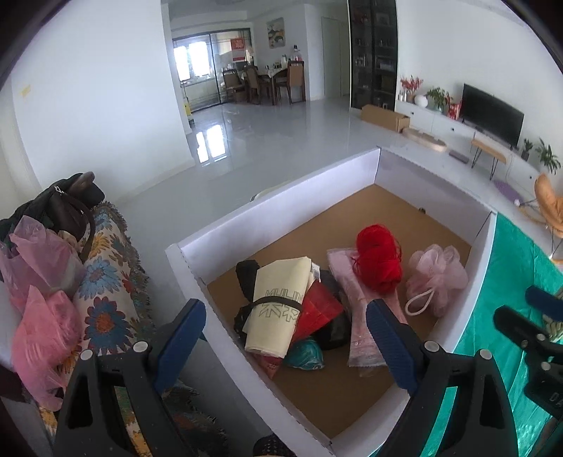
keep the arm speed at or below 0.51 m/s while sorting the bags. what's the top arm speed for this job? the arm should go no faster than 0.51 m/s.
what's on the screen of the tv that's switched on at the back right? nothing, the screen is dark
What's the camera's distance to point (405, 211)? It's roughly 17.0 inches from the lens.
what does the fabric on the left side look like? it has a colourful floral print on a dark background.
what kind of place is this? a living room in a home
